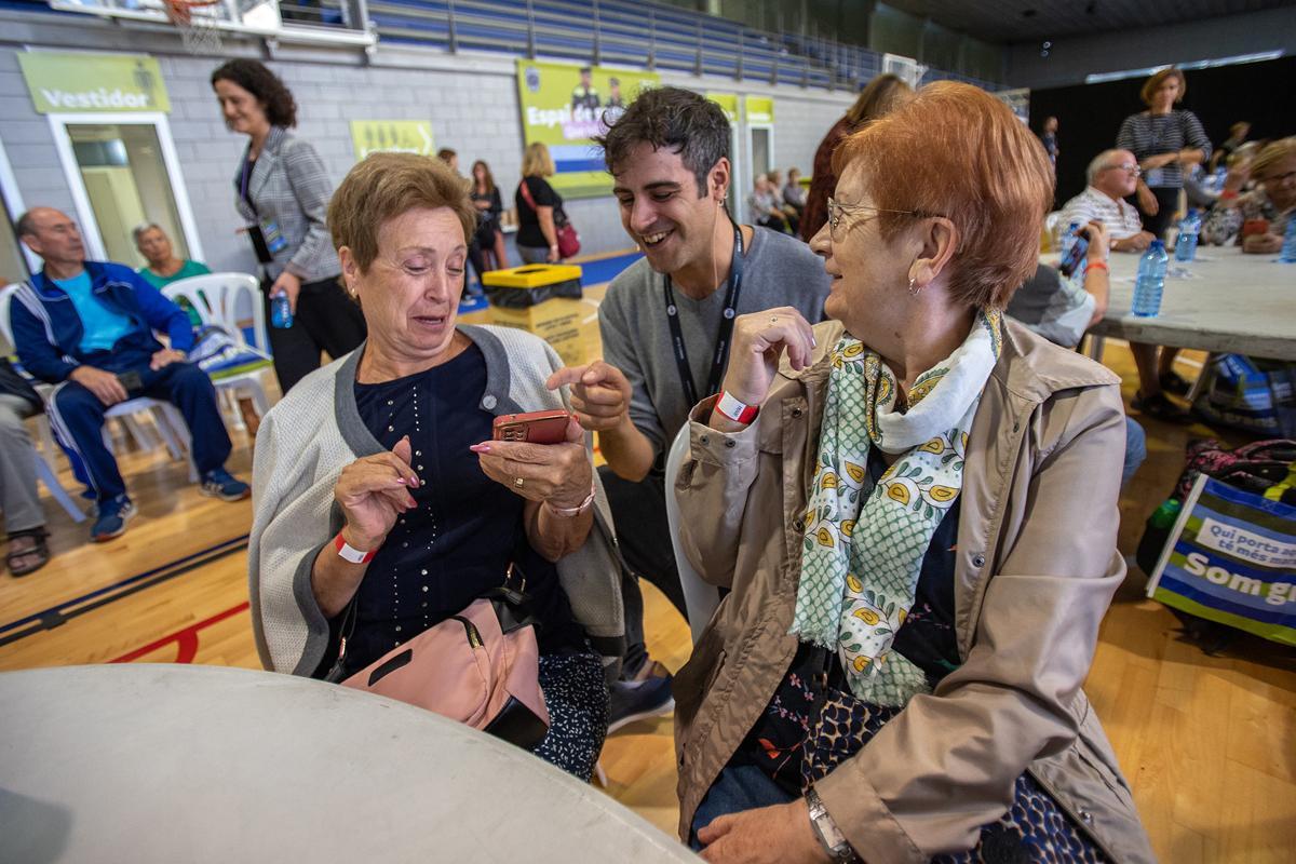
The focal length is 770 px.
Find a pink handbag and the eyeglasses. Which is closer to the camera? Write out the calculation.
Pink handbag: at (468, 669), depth ≈ 95.0 cm
Eyeglasses: at (850, 207), depth ≈ 86.1 cm
Depths: 86.1 < 95.0
Closer: eyeglasses
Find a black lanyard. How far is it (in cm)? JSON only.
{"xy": [718, 339], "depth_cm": 140.3}
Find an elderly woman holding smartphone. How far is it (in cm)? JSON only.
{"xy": [430, 469], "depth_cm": 109.2}
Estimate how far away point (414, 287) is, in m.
1.11
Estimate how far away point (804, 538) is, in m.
0.91
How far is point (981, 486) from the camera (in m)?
0.80
